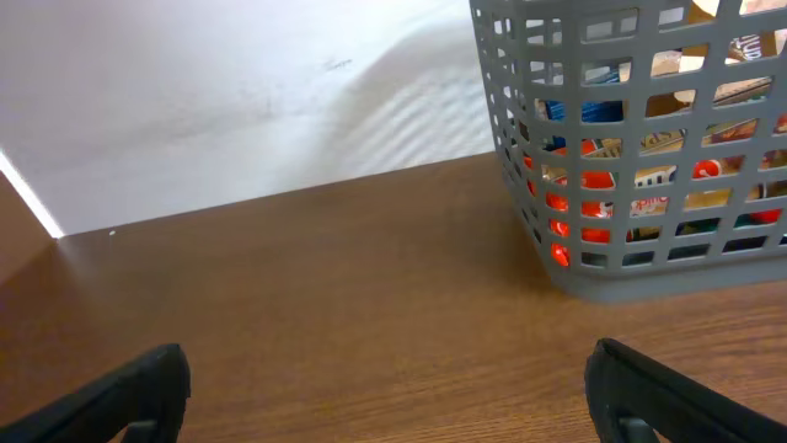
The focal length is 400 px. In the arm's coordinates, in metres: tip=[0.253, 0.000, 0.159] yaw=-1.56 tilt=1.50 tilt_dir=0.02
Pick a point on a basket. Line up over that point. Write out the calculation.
Basket: pixel (635, 85)
Where the gripper would land: below the picture
Error right in the picture ≈ 0.133 m
Error up in the picture ≈ 0.151 m
Picture right, in the arm's axes = (cos(yaw), sin(yaw)) = (cos(-1.56), sin(-1.56)) = (0.011, -1.000)
Picture up, in the arm's axes = (-sin(yaw), cos(yaw)) = (1.000, 0.011)
Move = error right * picture right + error up * picture up = 0.133 * (0.011, -1.000) + 0.151 * (1.000, 0.011) = (0.152, -0.131) m
Goal = tip + move = (0.253, 0.000) + (0.152, -0.131) = (0.405, -0.131) m
Distance to move = sqrt(0.152^2 + (-0.131)^2) = 0.201 m
Lined up before moving (within 0.02 m)? 0.201 >= 0.02, so no
